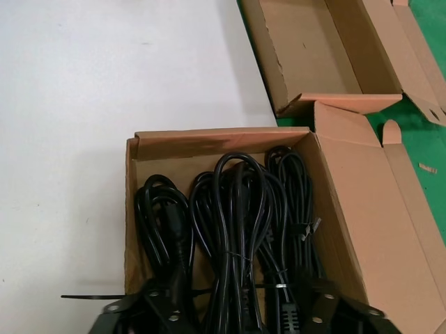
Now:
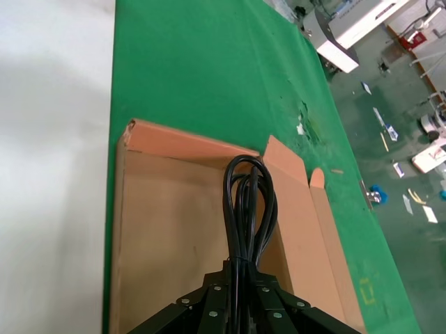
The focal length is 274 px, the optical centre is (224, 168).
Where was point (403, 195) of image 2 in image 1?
out of view
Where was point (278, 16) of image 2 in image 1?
out of view
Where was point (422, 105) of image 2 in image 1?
out of view
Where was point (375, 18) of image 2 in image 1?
out of view
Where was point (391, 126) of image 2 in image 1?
out of view
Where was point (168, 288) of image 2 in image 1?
[293, 65]
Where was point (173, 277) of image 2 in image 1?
[295, 59]
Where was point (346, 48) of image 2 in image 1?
out of view
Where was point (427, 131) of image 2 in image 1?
out of view
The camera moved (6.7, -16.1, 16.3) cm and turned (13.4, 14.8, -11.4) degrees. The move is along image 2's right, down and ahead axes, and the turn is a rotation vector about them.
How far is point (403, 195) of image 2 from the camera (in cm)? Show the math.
Match in image 1: out of view, so can't triangulate
Depth ≈ 287.3 cm
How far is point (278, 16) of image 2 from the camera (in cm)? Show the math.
Match in image 1: out of view, so can't triangulate
Depth ≈ 80.0 cm
